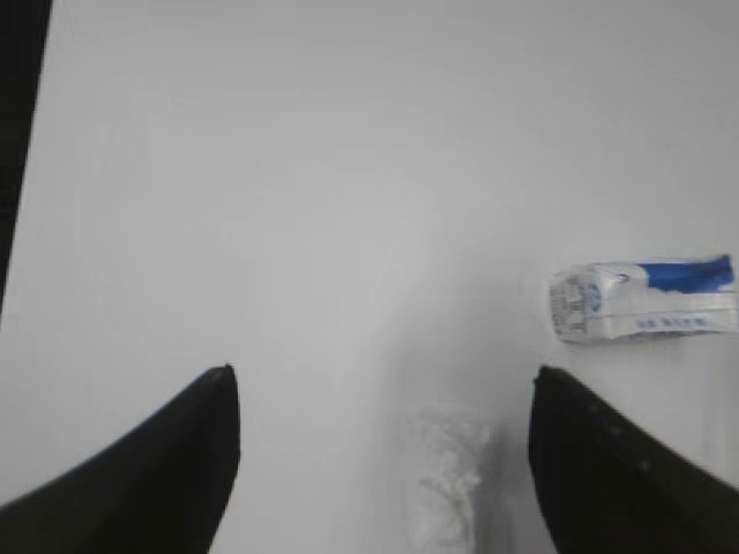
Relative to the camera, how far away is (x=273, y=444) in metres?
0.395

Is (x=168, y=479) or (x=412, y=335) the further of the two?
(x=412, y=335)

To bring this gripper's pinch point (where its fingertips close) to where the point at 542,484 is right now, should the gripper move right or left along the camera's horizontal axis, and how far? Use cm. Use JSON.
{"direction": "right", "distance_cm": 3.1}

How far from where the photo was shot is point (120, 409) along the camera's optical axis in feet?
1.339

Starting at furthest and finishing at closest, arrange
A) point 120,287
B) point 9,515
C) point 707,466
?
point 120,287 > point 707,466 > point 9,515

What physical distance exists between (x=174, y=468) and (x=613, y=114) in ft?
1.282

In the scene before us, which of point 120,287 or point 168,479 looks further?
point 120,287

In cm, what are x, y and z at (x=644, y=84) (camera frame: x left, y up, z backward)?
(-19.1, 12.0, -39.7)

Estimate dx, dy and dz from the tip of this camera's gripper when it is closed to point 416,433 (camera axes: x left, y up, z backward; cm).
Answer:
(-2.9, -8.7, -26.4)

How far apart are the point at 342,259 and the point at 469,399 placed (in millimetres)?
130

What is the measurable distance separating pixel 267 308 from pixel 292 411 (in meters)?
0.074

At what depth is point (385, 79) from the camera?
16.41 inches

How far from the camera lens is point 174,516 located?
0.088 m

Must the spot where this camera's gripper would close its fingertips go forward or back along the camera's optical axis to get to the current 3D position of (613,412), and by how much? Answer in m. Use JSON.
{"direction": "back", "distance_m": 0.023}

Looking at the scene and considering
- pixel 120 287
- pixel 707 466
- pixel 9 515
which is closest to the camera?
pixel 9 515

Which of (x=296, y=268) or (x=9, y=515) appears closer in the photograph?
(x=9, y=515)

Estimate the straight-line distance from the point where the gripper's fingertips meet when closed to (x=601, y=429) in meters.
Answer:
0.046

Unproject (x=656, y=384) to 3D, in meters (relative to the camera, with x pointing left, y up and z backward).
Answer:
(-0.186, -0.082, -0.371)

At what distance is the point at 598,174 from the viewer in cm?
39.3

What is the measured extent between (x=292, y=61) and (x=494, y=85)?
15.0 centimetres

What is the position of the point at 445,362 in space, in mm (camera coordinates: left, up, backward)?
(-52, -72, -389)

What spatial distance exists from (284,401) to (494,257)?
17.7cm

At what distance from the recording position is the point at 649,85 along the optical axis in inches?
15.63

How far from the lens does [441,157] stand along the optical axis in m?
0.406

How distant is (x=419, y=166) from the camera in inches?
16.01

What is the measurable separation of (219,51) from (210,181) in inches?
3.97

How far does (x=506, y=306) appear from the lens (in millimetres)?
389
